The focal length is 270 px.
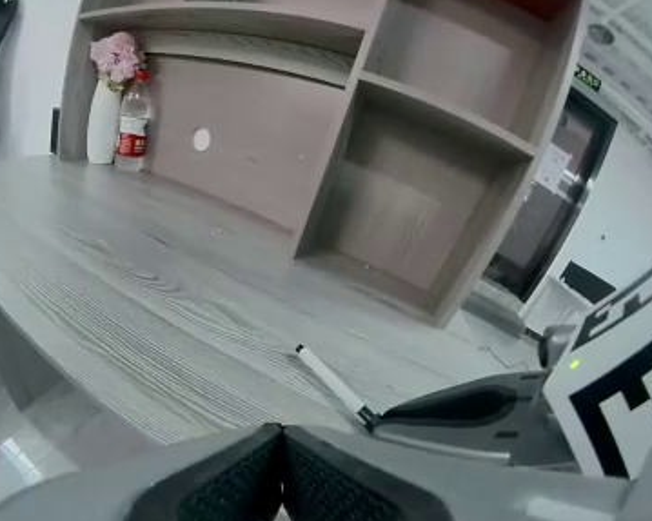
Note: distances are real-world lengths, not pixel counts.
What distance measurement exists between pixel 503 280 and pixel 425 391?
380.0 cm

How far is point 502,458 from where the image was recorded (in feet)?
0.35

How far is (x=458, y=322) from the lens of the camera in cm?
45.7

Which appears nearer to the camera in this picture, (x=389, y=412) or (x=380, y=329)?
(x=389, y=412)

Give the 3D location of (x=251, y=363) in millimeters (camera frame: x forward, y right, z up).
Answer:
(202, -58, -82)

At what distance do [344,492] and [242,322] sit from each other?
0.661 ft

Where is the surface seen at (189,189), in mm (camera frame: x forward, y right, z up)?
(547, -290, 161)

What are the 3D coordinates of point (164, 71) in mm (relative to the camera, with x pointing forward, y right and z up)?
(489, -337, 433)

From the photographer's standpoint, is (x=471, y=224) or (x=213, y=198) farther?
(x=213, y=198)

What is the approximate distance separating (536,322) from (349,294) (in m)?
3.97

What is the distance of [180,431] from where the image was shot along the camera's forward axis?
12.8cm

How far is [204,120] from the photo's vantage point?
20.25 inches

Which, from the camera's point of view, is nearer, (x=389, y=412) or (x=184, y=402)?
(x=184, y=402)

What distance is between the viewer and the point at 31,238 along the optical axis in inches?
8.14

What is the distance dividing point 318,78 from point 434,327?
0.45 meters

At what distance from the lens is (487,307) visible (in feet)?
9.78

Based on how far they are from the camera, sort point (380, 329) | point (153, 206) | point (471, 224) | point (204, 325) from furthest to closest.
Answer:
point (471, 224) > point (153, 206) > point (380, 329) > point (204, 325)

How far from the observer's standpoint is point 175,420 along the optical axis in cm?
13.3

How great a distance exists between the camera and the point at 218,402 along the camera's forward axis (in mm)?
158

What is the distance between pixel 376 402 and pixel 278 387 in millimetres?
89

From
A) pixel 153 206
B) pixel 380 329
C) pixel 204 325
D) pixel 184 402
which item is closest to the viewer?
pixel 184 402

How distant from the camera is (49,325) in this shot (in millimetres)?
139

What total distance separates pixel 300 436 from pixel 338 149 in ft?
1.25
